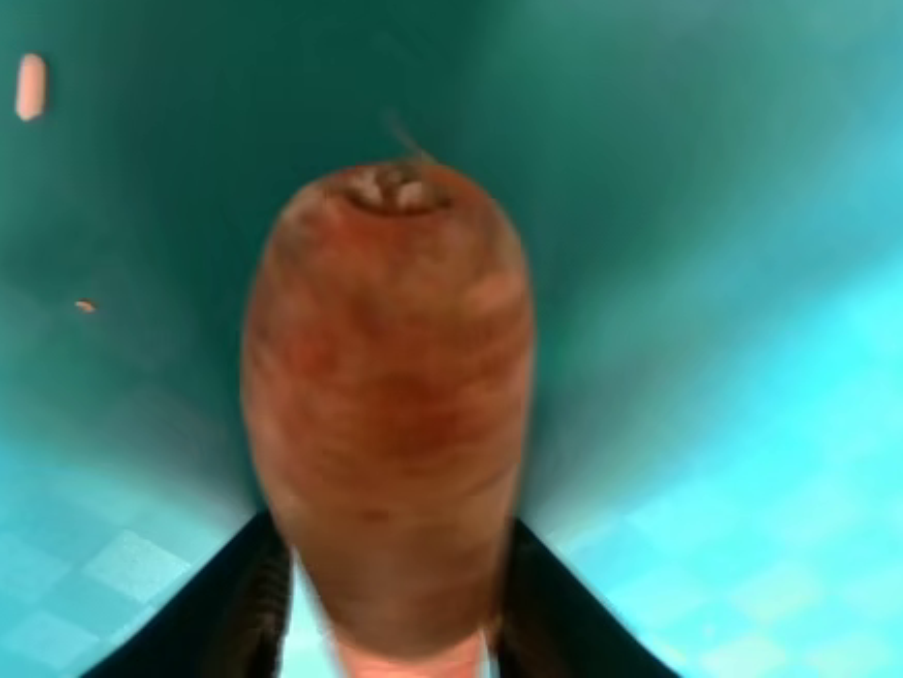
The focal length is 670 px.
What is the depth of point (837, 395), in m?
0.085
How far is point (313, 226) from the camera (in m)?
0.069
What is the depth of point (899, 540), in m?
0.099
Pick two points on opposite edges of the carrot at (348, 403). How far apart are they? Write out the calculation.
Actual span ≈ 3.4 cm
Edge pixels: (241, 396), (526, 417)
Span in pixels = √((526 − 241)² + (417 − 396)²) = 286 px
